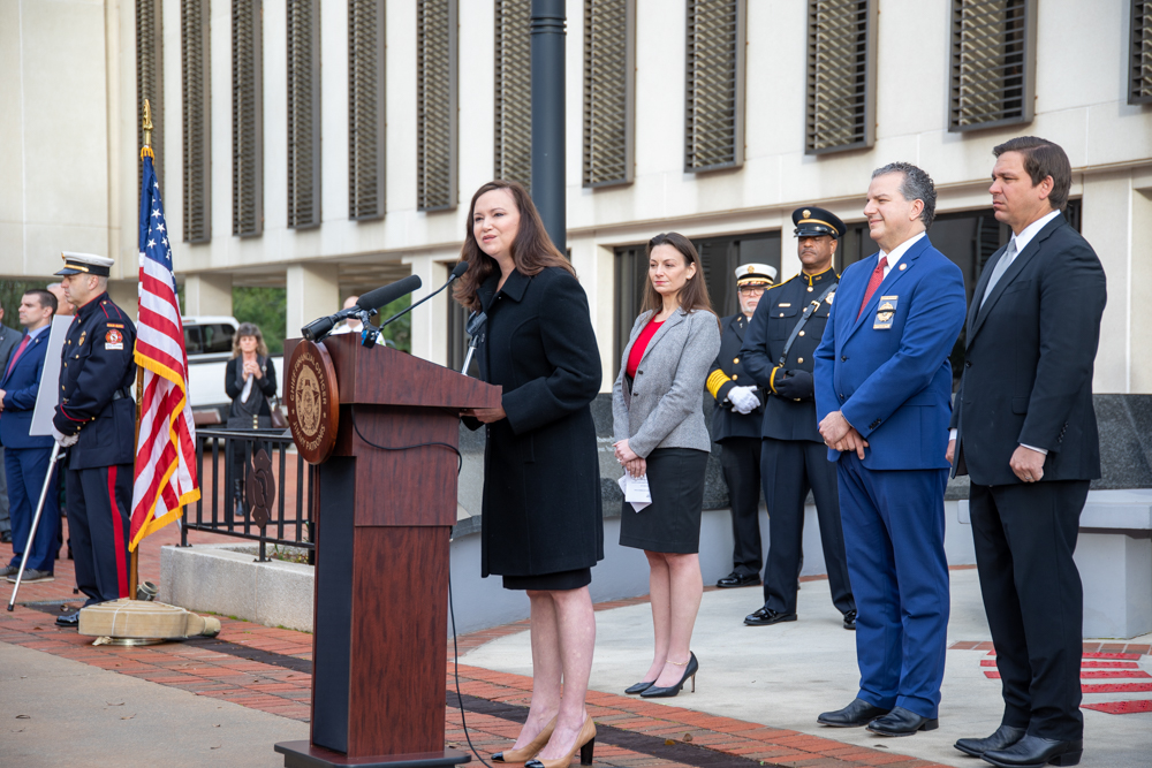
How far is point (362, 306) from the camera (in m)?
3.844
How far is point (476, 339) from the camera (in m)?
4.387
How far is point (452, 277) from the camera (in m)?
4.266
